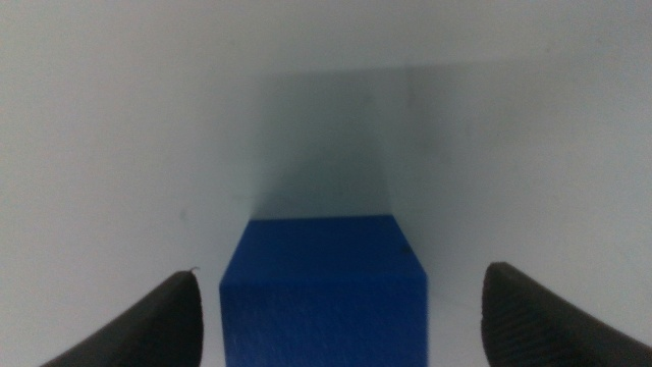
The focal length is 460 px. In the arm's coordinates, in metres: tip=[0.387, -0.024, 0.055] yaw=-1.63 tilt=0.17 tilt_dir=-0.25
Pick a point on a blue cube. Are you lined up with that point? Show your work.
Blue cube: at (325, 296)
Spot straight below the gripper: (345, 296)
Error right in the picture: about -0.005 m
Error up in the picture: about 0.003 m
Picture right, in the arm's axes = (cos(yaw), sin(yaw)) = (cos(-1.63), sin(-1.63)) = (-0.059, -0.998)
Picture up, in the arm's axes = (-sin(yaw), cos(yaw)) = (0.998, -0.059)
Move = error right * picture right + error up * picture up = -0.005 * (-0.059, -0.998) + 0.003 * (0.998, -0.059) = (0.003, 0.005) m
New position = tip + move = (0.387, -0.024) + (0.003, 0.005) = (0.390, -0.019) m
Length of the move = sqrt(0.003^2 + 0.005^2) = 0.006 m
Lined up (within 0.02 m)? 0.006 < 0.02, so yes
